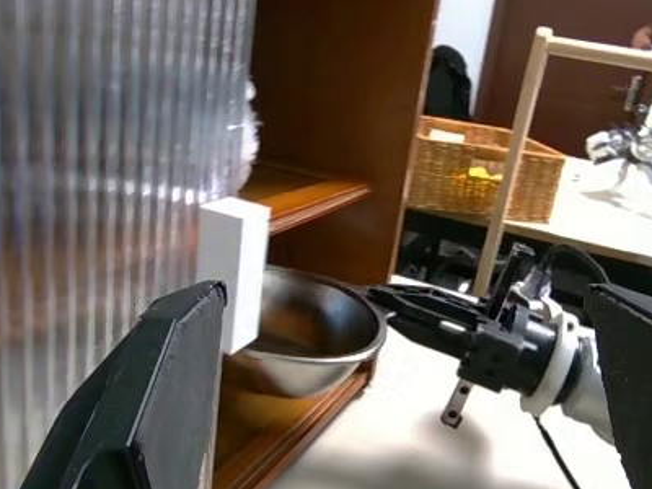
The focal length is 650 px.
Report the point-to-point distance between pixel (497, 484) and pixel (480, 365). Measure in m. Leave out the unit. -> 0.109
At what distance from the camera does pixel (20, 424) appear (m)? Leave out the unit. -> 0.206
Which is closer to where the photo was taken from, pixel (209, 196) or pixel (343, 398)? -> pixel (209, 196)
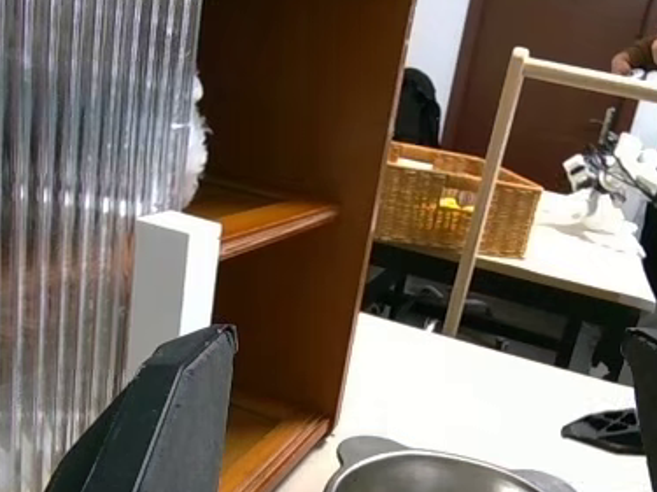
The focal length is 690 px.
Report the point-to-point distance between pixel (11, 74) and pixel (20, 149). Measure in m. Leave out the unit. -> 0.019
At what distance from the camera does pixel (643, 356) appear (m)? Leave out the unit. -> 0.103
Which is closer to where the photo was taken from, pixel (186, 396) or pixel (445, 209)? -> pixel (186, 396)
